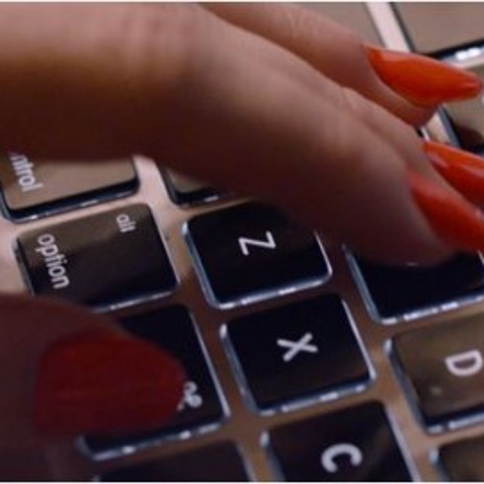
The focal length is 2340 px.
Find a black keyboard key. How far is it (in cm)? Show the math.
Location: (98, 258)
Opposite edges: (18, 258), (168, 260)
Size in the image = √((168 − 18)² + (260 − 258)²) = 150 px
Physical size ≈ 1.7 cm
Distance = focal length × physical size ÷ size in the image = 2340 × 1.7 ÷ 150 = 26.5 cm
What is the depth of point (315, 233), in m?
0.275
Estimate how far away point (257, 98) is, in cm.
26.0
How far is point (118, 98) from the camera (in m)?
0.257
